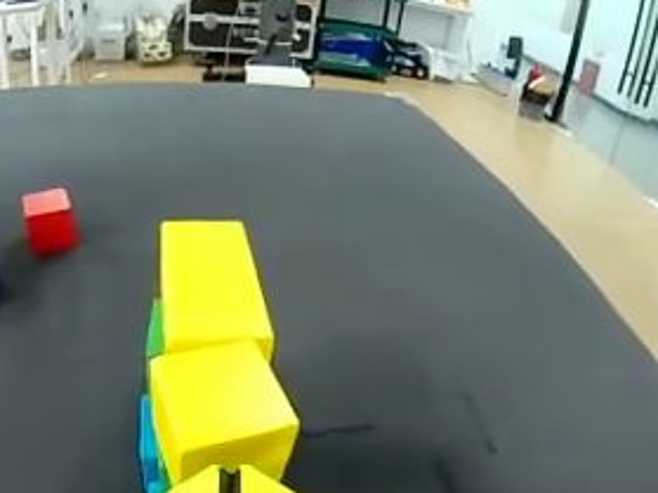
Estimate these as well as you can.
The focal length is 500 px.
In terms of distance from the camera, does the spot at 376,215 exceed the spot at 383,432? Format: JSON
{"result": true}

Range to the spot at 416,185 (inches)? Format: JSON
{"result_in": 18.0}

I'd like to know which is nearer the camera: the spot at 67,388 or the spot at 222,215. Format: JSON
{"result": "spot at 67,388"}

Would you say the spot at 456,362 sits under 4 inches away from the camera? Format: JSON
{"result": false}

